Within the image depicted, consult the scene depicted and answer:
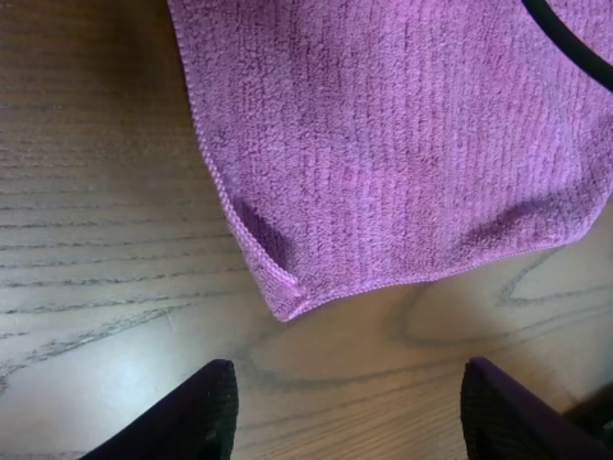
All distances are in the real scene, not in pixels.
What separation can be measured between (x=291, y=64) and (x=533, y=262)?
22.3 cm

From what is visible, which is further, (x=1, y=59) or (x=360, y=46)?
(x=360, y=46)

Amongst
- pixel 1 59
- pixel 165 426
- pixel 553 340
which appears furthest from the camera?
pixel 553 340

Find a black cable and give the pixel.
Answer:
[594, 77]

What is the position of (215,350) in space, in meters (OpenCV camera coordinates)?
(-0.043, 0.057, 0.201)

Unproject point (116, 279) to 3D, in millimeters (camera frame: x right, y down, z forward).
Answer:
(-76, 20, 174)

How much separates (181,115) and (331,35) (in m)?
0.072

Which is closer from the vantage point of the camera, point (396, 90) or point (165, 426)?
point (165, 426)

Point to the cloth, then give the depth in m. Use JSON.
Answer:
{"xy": [415, 141], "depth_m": 0.208}

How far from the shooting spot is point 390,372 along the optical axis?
0.254 metres

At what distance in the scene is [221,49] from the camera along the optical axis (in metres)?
0.164

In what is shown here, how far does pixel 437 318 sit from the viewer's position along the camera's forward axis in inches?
10.21

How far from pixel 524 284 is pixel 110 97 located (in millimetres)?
279

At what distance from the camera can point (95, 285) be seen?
0.560ft

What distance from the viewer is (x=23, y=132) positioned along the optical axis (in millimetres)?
148

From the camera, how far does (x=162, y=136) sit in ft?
0.546

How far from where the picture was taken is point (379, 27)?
0.610 feet

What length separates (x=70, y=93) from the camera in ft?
0.494
